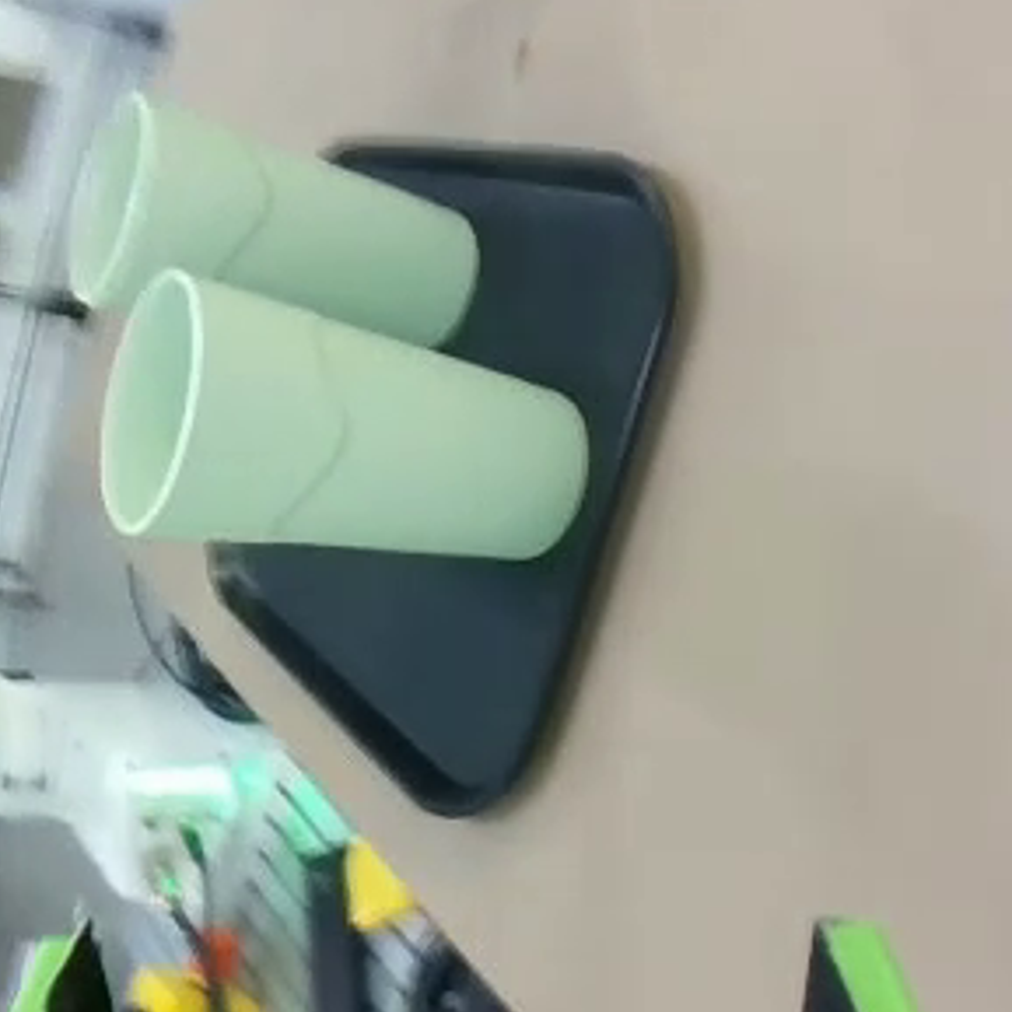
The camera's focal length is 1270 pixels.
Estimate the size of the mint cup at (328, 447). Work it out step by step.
Actual size ≈ 17.2 cm
Edges: (110, 393), (576, 509)
Size in the image = √((576 - 110)² + (509 - 393)²) = 480 px
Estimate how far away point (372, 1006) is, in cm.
81.4
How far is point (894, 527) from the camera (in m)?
0.34
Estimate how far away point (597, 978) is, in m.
0.43
